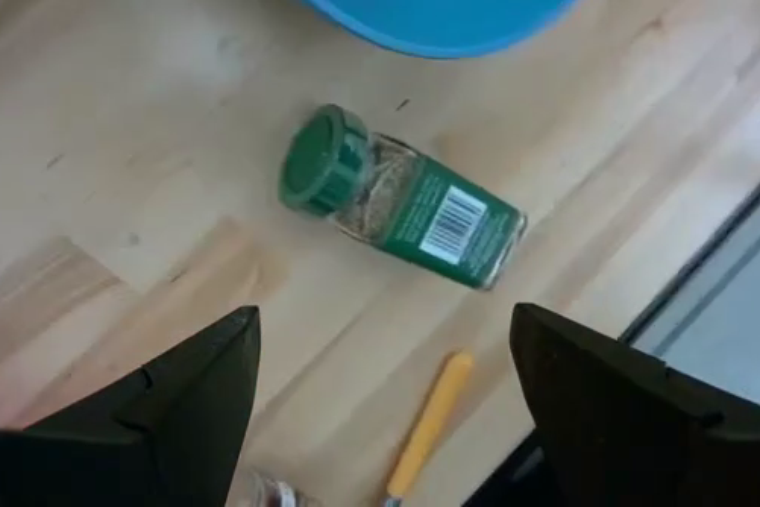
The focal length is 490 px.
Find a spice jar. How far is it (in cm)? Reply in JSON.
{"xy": [360, 179], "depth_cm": 18.5}
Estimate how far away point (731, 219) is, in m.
0.370
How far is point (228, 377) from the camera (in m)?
0.084
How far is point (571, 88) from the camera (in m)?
0.264
